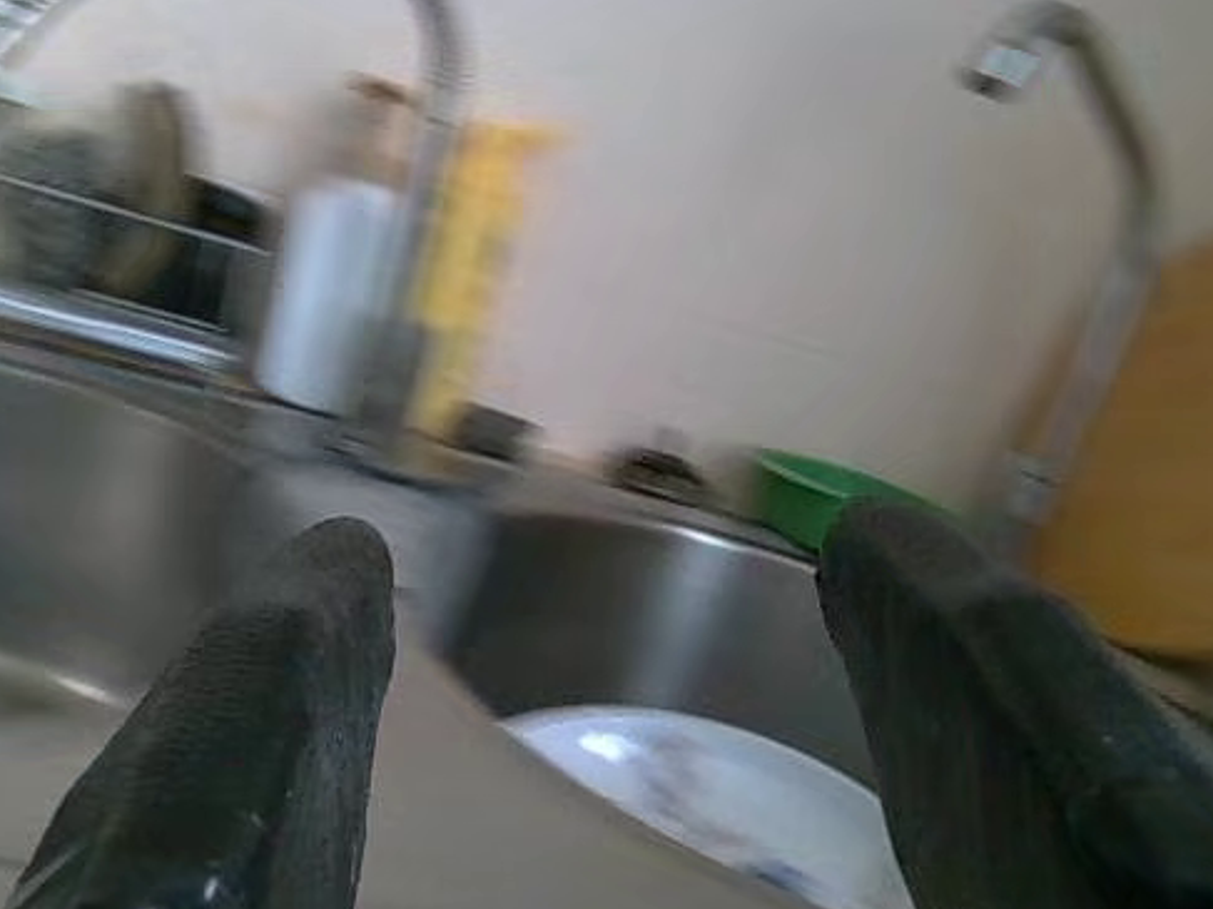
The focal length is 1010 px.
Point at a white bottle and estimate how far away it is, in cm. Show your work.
Location: (332, 282)
Opposite edges: (304, 408), (375, 82)
Size in the image = √((375 - 304)² + (408 - 82)²) = 334 px
Physical size ≈ 19.4 cm
Depth = focal length × physical size / size in the image = 1010 × 19.4 / 334 = 58.7 cm
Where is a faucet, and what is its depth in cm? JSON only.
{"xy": [1047, 26], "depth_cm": 55.4}
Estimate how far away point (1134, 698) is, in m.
0.064
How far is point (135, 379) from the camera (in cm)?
57.3
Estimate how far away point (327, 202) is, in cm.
58.5
